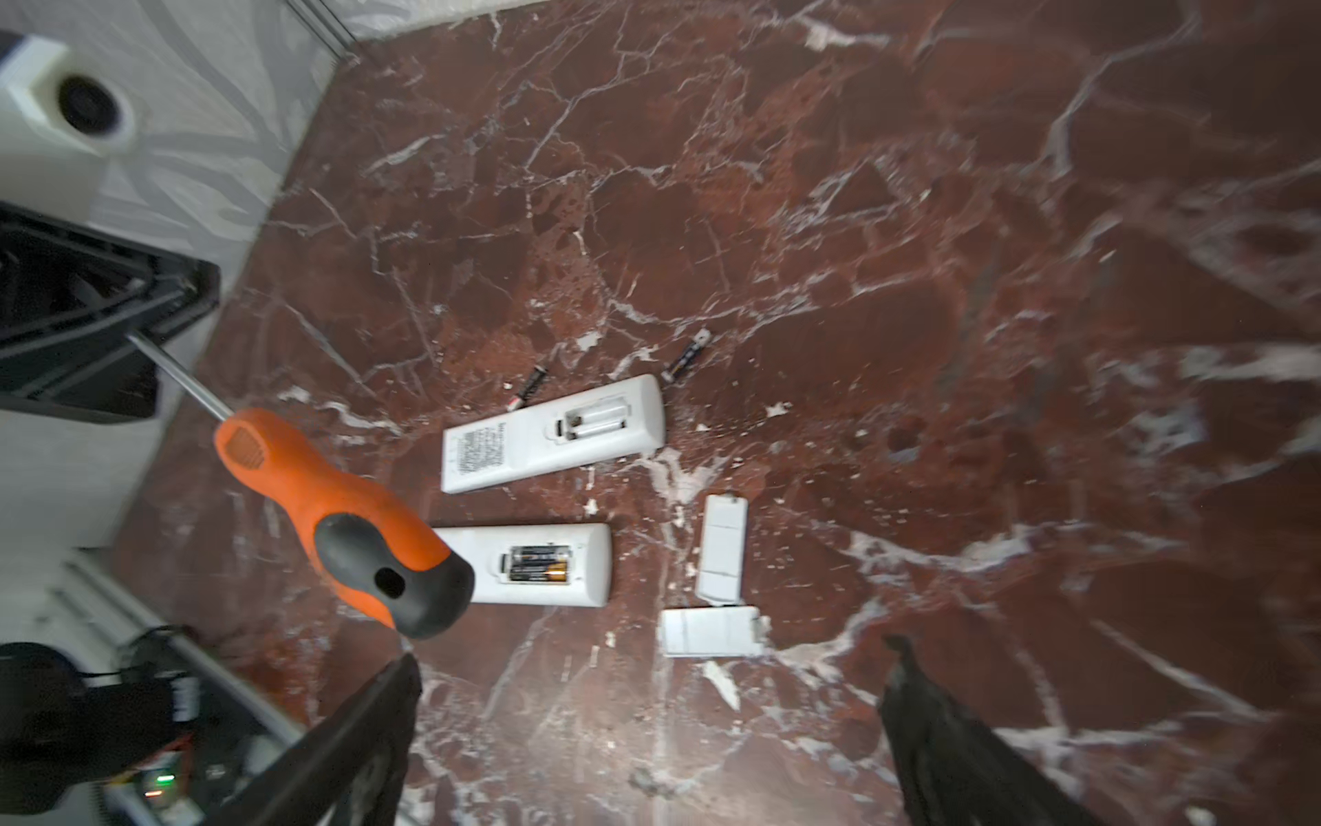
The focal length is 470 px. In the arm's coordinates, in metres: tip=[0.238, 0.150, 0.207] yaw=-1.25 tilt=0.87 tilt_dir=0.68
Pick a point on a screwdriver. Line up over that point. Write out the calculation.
Screwdriver: at (373, 548)
Where the gripper would land: (774, 619)
Error right in the picture ≈ -0.086 m
Error up in the picture ≈ 0.027 m
Picture right, in the arm's axes = (cos(yaw), sin(yaw)) = (cos(-1.25), sin(-1.25)) = (0.315, -0.949)
Picture up, in the arm's axes = (-sin(yaw), cos(yaw)) = (0.949, 0.315)
Move = error right · picture right + error up · picture up = -0.086 · (0.315, -0.949) + 0.027 · (0.949, 0.315) = (-0.001, 0.090) m
Target = tip + move = (0.238, 0.150) + (-0.001, 0.090) = (0.237, 0.240) m
Distance to move = √((-0.001)² + 0.090²) = 0.090 m
Already lined up (within 0.02 m)? 0.090 ≥ 0.02, so no
